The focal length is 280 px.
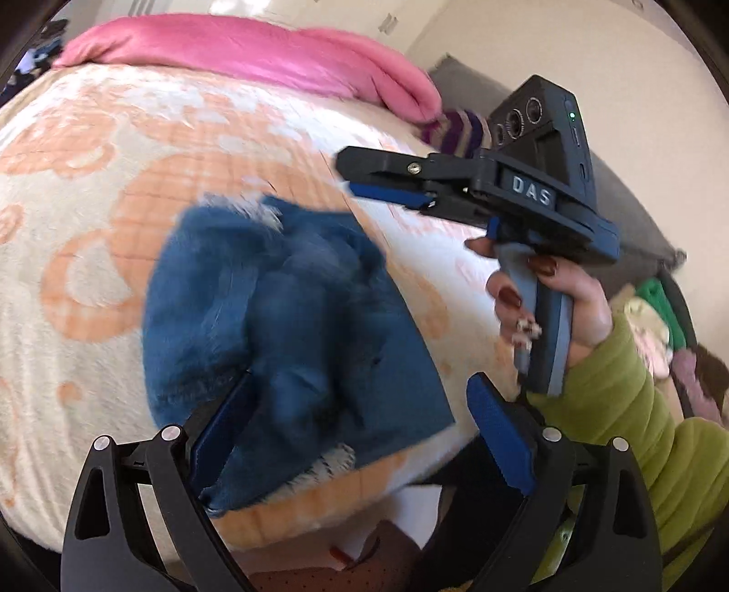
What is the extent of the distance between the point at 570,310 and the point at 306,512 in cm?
20.8

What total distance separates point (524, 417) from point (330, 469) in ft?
0.388

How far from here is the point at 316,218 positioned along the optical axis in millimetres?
241

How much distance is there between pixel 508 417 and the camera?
0.256ft

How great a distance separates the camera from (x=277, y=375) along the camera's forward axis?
13.1 cm

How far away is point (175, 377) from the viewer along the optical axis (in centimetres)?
10.9

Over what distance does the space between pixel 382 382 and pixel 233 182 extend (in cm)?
24.7

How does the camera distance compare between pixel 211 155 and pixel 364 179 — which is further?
pixel 211 155

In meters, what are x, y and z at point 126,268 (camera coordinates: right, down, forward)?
(-0.164, -0.021, 0.143)

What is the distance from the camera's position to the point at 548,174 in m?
0.120

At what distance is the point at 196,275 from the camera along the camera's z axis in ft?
0.433

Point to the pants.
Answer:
(291,319)

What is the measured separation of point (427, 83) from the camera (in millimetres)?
1004

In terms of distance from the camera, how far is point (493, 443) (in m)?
0.083

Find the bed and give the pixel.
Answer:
(90, 205)

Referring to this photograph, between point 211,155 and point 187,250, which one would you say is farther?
point 211,155

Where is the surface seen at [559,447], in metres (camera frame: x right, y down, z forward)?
(0.058, 0.044, 0.058)

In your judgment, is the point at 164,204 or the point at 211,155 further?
the point at 211,155

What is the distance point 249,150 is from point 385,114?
0.974m
